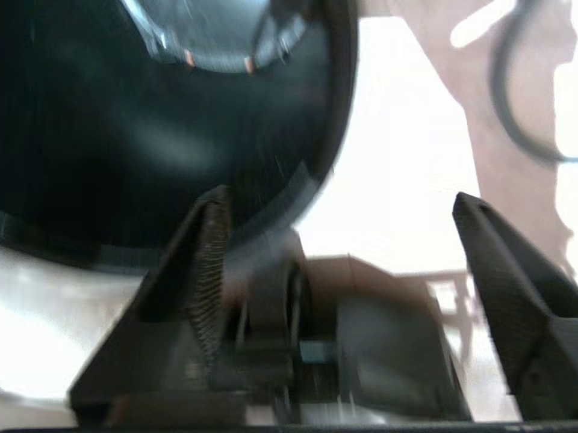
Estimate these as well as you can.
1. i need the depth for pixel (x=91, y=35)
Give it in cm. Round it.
32 cm.
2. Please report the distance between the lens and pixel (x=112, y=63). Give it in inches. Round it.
13 in.
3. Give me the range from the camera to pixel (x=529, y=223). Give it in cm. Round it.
50 cm.
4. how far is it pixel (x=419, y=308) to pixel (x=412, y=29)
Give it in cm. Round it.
45 cm.
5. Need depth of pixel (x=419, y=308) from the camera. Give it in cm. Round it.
65 cm.
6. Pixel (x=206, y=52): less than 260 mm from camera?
No.
